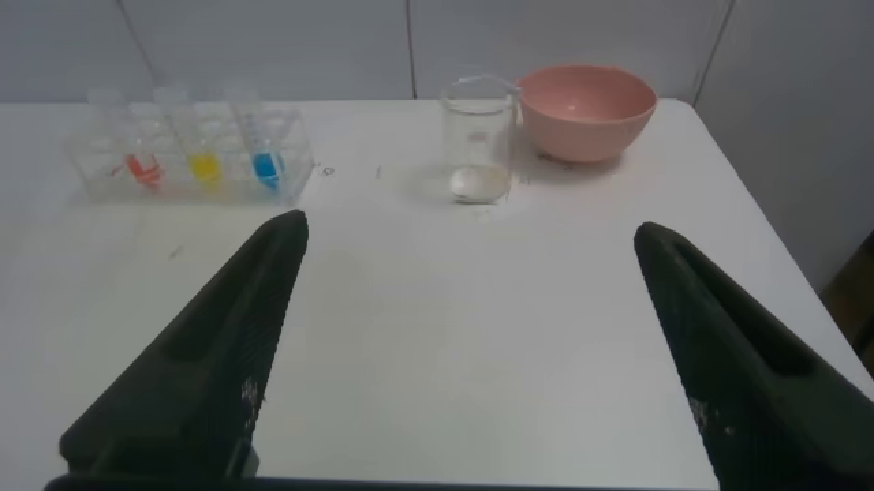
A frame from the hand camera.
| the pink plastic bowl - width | 12.7 centimetres |
